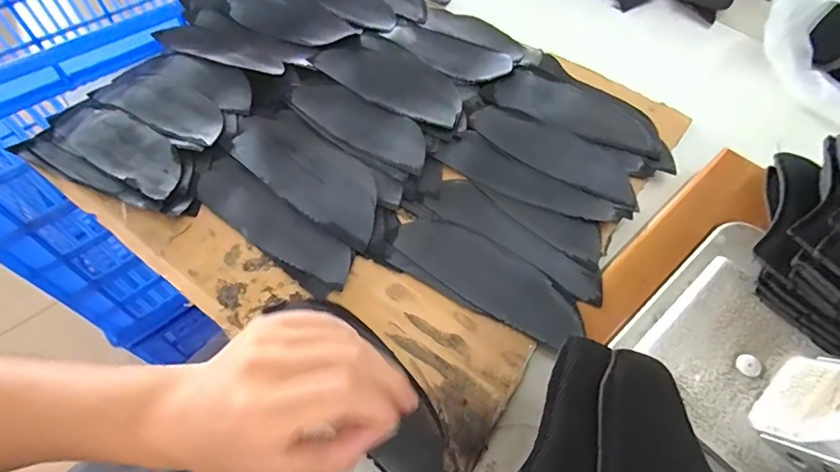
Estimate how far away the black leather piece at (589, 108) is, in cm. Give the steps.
Opposite edges: (491, 82), (674, 174)
Real size: about 16.3 cm
Apparent size = sqrt((674 - 491)^2 + (174 - 82)^2) = 205 px
Focal length: about 460 px
Depth = focal length * real size / apparent size = 460 * 16.3 / 205 = 36.6 cm
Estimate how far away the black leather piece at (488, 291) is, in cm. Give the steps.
Opposite edges: (399, 227), (582, 335)
Real size: about 13.9 cm
Apparent size = sqrt((582 - 399)^2 + (335 - 227)^2) = 212 px
Depth = focal length * real size / apparent size = 460 * 13.9 / 212 = 30.2 cm
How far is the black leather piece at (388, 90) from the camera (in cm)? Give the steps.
Opposite edges: (321, 51), (460, 114)
Real size: about 12.7 cm
Apparent size = sqrt((460 - 321)^2 + (114 - 51)^2) = 153 px
Depth = focal length * real size / apparent size = 460 * 12.7 / 153 = 38.2 cm
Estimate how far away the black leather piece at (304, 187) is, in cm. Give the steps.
Opposite edges: (239, 125), (374, 217)
Real size: about 12.0 cm
Apparent size = sqrt((374 - 239)^2 + (217 - 125)^2) = 163 px
Depth = focal length * real size / apparent size = 460 * 12.0 / 163 = 33.9 cm
